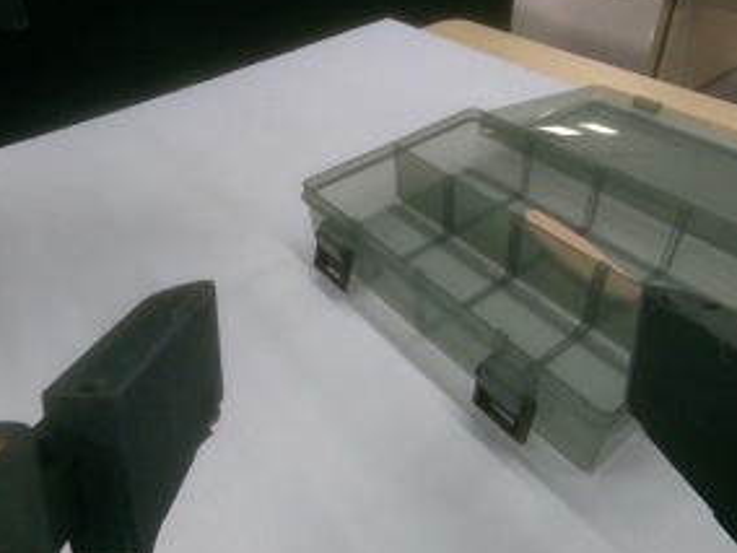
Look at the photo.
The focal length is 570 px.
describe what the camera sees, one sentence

An open, see-through plastic organizer with divided compartments sits on a white surface, with two dark gripper fingers in the foreground.

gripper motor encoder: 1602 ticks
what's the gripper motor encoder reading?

The gripper motor encoder reads 1602 ticks.

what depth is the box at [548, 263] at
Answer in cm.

26.8 centimetres

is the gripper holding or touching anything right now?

Doesn't appear to be holding anything

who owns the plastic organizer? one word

Unknown

